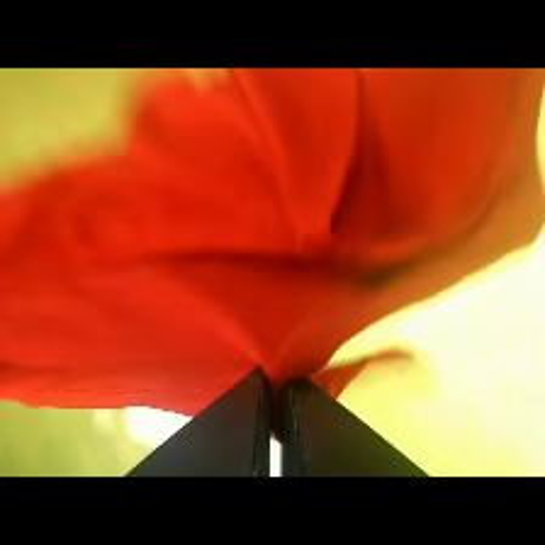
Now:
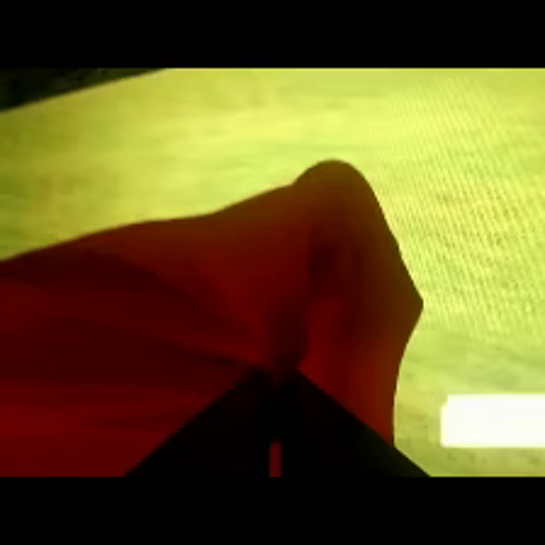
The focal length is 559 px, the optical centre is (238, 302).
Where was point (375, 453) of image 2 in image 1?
on the gripper
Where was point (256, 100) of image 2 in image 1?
out of view
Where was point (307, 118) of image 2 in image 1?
out of view
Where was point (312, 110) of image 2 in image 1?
out of view
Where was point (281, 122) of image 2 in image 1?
out of view
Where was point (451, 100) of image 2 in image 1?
out of view
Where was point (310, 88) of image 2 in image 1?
out of view
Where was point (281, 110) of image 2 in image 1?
out of view
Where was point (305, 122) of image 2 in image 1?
out of view
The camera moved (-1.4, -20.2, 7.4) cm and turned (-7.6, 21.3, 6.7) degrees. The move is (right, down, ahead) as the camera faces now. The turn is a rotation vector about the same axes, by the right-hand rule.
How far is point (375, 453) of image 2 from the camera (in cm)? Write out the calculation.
In image 1: it moves with the camera, so can't triangulate
Depth: about 10.7 cm
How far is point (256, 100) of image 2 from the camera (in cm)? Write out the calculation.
In image 1: out of view, so can't triangulate
Depth: about 28.6 cm
